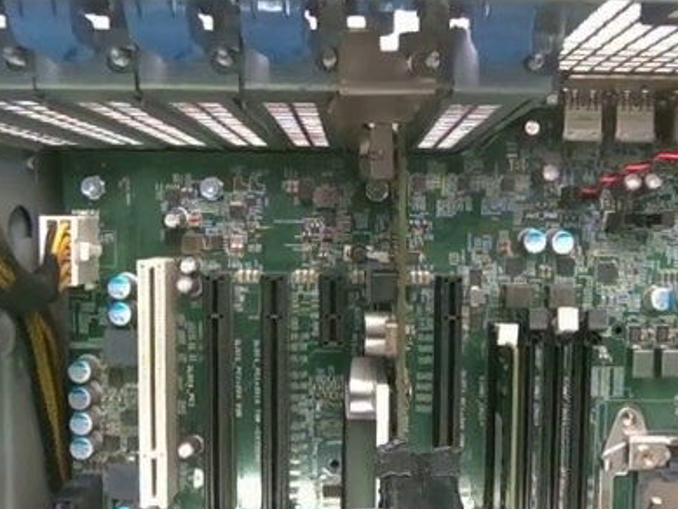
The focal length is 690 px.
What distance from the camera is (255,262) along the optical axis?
0.247m

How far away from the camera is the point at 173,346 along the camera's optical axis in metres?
0.245

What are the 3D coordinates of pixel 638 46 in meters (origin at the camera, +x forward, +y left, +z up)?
(0.176, -0.079, 0.055)

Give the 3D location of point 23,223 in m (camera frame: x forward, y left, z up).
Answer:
(0.236, 0.106, 0.010)

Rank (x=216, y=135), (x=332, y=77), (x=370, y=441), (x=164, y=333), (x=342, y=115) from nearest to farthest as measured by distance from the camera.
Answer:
1. (x=332, y=77)
2. (x=342, y=115)
3. (x=370, y=441)
4. (x=216, y=135)
5. (x=164, y=333)

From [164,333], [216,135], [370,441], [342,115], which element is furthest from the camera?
[164,333]

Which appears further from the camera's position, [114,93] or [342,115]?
[342,115]

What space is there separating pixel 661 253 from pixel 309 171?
13.0 centimetres

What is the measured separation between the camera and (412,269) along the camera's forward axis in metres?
0.245

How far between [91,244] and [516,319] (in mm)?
149

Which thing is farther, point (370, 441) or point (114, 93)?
point (370, 441)

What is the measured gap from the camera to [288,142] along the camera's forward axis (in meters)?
0.221

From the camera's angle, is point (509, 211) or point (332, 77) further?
point (509, 211)

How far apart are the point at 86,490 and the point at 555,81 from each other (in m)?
0.203

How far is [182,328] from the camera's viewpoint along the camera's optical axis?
248 mm

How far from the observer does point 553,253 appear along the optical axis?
242mm

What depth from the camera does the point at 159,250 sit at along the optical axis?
0.247 metres

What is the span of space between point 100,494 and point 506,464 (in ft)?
0.478

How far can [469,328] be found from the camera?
245mm

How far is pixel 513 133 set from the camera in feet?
0.791

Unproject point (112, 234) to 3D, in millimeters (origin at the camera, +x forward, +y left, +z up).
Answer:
(247, 80, 7)

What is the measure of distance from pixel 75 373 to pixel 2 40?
0.138m

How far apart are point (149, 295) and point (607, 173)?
0.166 meters
